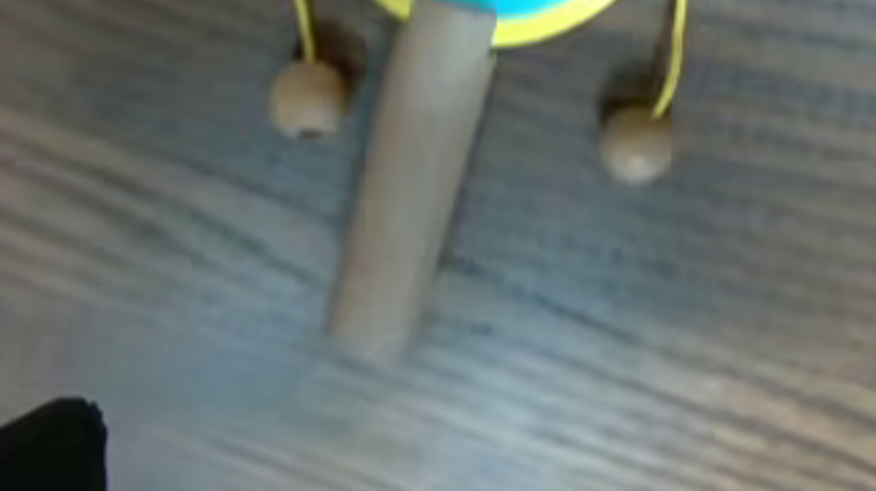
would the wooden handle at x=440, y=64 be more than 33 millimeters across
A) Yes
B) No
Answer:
B
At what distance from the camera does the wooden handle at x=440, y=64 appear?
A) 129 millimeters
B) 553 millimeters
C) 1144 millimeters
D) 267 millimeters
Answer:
A
